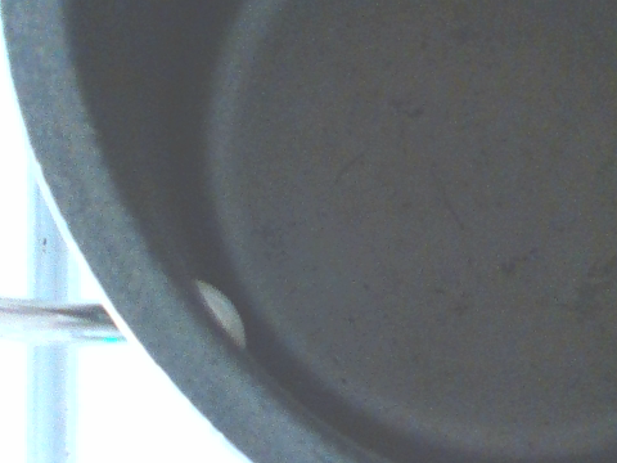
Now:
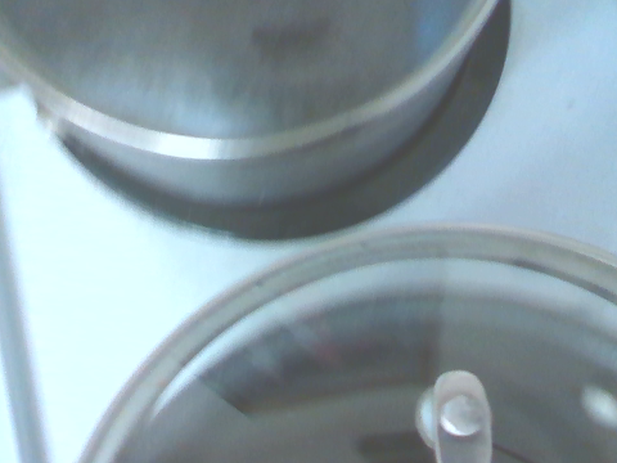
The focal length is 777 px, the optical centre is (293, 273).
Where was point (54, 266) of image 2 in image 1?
out of view
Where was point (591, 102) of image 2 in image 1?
out of view
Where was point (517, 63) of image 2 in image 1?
out of view
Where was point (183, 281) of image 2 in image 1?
out of view
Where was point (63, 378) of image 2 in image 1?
out of view
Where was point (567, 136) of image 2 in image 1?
out of view
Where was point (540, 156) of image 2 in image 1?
out of view
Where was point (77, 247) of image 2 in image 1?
out of view
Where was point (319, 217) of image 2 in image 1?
out of view
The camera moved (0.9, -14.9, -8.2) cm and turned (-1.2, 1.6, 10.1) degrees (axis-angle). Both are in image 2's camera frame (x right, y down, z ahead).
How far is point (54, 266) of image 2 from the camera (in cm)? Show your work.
Same point in image 1: out of view, so can't triangulate
Depth by eye ≈ 30.9 cm
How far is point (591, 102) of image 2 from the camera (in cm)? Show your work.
Same point in image 1: out of view, so can't triangulate
Depth by eye ≈ 31.4 cm
